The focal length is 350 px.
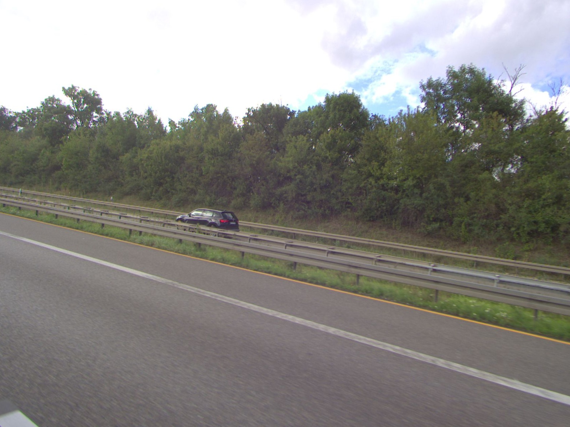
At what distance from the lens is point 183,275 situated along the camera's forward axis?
8.05m

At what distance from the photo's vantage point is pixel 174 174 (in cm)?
3801

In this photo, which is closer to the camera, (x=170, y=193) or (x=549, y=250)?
(x=549, y=250)

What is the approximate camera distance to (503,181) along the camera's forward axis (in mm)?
23333

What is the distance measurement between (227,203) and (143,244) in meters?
20.3

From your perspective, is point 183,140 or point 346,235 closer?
point 346,235

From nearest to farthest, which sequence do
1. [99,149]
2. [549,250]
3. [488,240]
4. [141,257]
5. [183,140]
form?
[141,257], [549,250], [488,240], [183,140], [99,149]

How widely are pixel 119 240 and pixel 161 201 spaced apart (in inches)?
959

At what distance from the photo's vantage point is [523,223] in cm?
2108

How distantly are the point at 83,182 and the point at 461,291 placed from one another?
4704cm

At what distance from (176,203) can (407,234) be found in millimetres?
22514

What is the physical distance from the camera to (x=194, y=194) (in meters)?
35.8

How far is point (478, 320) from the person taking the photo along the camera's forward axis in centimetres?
755

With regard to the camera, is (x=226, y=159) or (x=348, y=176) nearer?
(x=348, y=176)

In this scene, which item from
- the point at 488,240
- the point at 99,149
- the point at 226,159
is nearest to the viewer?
the point at 488,240

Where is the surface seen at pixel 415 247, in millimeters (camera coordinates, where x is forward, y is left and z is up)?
(21539, -8002, -2009)

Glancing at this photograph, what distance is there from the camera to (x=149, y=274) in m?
7.61

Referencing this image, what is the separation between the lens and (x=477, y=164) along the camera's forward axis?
26.2 m

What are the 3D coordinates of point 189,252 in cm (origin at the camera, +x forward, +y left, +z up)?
(1227, 335, -133)

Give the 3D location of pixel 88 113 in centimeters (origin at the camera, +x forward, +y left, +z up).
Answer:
(6462, 3619, 1761)

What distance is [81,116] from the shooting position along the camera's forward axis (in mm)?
64217

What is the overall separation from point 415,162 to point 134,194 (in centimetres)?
3085

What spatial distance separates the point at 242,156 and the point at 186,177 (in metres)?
8.04
